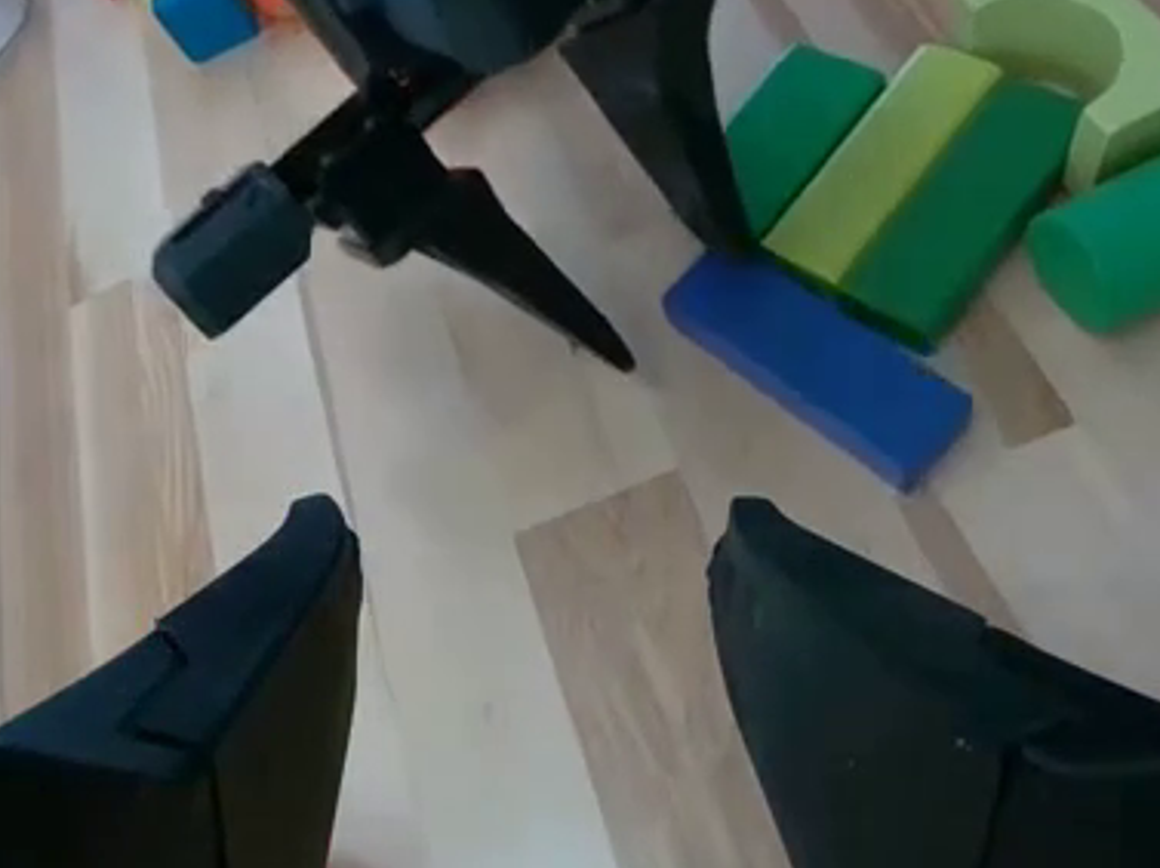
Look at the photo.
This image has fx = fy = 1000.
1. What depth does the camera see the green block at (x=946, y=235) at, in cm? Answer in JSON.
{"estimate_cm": 24.3}
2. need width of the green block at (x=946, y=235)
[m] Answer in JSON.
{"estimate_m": 0.026}
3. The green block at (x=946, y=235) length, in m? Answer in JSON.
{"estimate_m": 0.075}
